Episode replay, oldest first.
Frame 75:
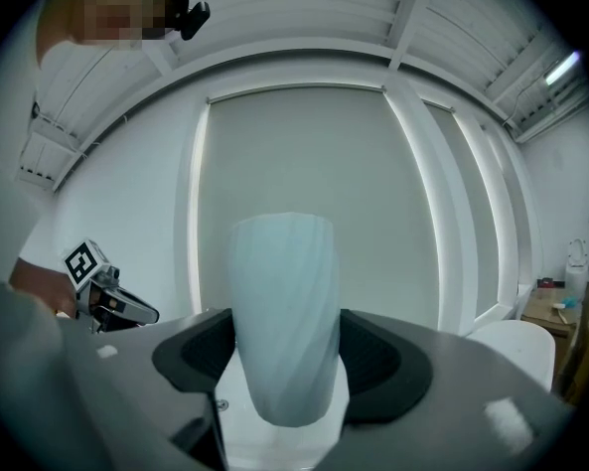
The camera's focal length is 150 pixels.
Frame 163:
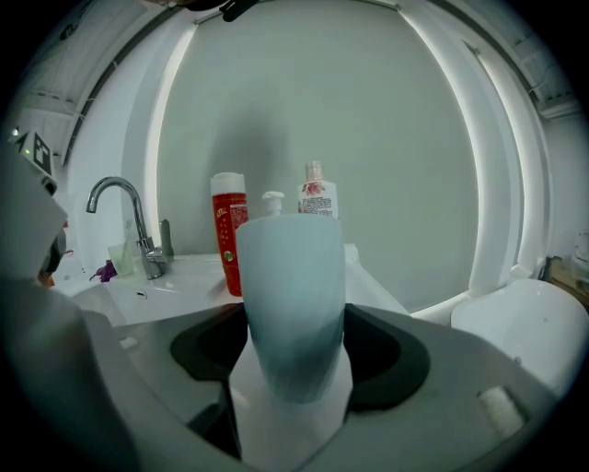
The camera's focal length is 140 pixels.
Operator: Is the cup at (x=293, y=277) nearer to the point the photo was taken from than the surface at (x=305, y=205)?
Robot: yes
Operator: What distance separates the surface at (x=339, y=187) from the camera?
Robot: 404mm
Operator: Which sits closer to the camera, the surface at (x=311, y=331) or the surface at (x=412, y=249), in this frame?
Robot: the surface at (x=311, y=331)
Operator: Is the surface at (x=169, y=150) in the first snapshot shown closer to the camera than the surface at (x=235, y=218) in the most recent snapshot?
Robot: no
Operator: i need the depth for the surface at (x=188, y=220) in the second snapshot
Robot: 449mm
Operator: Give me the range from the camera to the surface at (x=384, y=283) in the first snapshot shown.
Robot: 760mm
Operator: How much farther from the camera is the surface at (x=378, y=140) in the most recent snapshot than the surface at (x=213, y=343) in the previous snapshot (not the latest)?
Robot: 309mm
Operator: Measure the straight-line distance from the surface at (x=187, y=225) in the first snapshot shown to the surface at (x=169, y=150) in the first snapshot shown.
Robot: 484mm
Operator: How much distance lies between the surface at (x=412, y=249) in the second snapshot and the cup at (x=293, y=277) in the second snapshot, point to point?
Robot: 555mm
